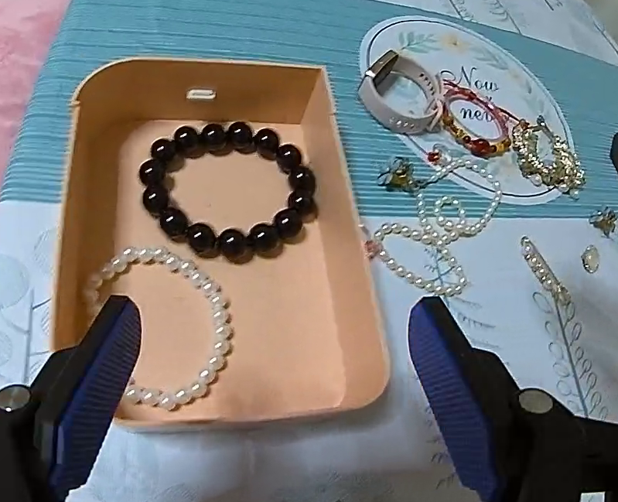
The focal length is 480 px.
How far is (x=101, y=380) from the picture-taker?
0.090 m

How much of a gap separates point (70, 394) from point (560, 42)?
583 mm

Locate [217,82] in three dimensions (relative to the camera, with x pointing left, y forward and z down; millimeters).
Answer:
(49, 242, -91)

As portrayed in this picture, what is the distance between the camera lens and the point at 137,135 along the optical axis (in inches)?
9.81

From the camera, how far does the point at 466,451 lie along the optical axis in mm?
75

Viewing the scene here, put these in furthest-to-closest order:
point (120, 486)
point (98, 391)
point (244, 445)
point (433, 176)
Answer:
1. point (433, 176)
2. point (244, 445)
3. point (120, 486)
4. point (98, 391)

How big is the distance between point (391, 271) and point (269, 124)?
11.2 centimetres

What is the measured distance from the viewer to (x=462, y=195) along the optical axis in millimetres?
301

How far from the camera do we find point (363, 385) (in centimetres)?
20.0

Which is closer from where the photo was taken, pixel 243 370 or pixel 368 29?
pixel 243 370

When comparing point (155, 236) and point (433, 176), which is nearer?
point (155, 236)

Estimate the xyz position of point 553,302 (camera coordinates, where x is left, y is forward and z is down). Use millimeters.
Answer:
(-159, 281, 38)

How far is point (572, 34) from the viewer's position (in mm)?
494

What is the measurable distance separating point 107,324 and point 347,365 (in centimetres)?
14.0

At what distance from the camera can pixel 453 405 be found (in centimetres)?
8.6

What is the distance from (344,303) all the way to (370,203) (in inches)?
3.08

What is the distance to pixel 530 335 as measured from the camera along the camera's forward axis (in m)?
0.265

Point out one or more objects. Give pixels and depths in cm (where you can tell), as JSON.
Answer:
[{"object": "peach tray", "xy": [349, 339], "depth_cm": 21.8}, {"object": "pearl clip", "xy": [543, 270], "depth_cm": 29.1}, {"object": "red bracelet", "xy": [477, 127]}, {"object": "watch", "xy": [400, 100]}, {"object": "pearl necklace", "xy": [435, 231]}, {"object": "gold chain", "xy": [547, 154]}]
